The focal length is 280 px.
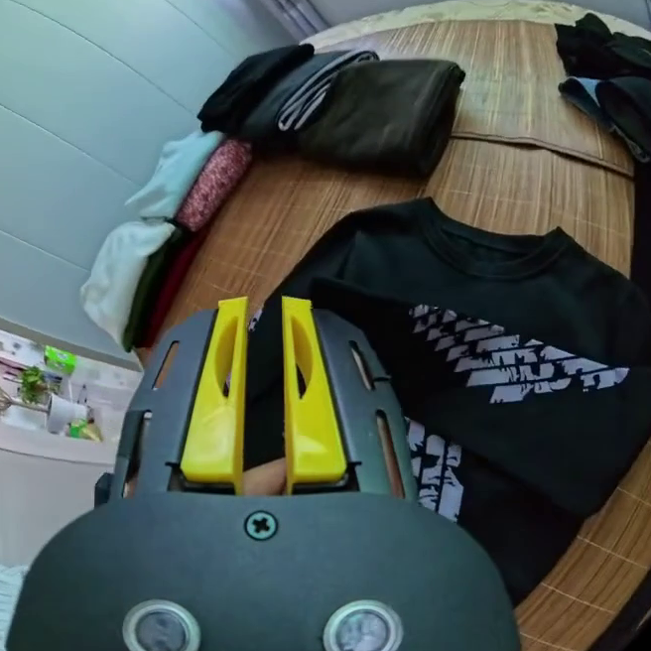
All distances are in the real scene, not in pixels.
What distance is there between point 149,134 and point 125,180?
0.325 m

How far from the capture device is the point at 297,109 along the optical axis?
57.6 cm

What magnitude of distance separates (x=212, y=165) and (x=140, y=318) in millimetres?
544

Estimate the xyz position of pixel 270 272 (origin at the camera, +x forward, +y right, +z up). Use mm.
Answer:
(609, -122, 120)

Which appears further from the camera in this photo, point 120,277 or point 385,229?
point 120,277

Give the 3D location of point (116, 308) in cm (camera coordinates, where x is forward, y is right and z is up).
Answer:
(69.4, -63.6, 5.2)

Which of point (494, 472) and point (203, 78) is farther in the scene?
point (203, 78)

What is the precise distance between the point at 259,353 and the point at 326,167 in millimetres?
468

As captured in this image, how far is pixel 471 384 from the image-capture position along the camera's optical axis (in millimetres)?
330

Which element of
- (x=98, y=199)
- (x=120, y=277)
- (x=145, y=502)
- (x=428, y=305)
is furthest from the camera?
(x=98, y=199)

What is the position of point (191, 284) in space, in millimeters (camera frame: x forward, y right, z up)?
(784, -412, 128)

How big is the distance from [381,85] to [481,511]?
780mm

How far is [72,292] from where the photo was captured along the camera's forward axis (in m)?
1.200

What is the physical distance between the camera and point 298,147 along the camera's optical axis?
63.5cm

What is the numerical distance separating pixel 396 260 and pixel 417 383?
198 millimetres

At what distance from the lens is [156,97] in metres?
1.130

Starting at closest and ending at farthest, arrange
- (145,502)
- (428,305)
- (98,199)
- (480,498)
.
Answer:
1. (145,502)
2. (480,498)
3. (428,305)
4. (98,199)

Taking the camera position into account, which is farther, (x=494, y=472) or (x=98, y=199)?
(x=98, y=199)

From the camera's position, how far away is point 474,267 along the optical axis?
1.242 ft

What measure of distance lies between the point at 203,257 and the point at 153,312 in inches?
9.62

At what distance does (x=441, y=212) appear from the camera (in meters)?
0.428

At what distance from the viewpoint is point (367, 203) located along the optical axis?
52.5 cm

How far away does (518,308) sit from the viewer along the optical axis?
0.328 metres
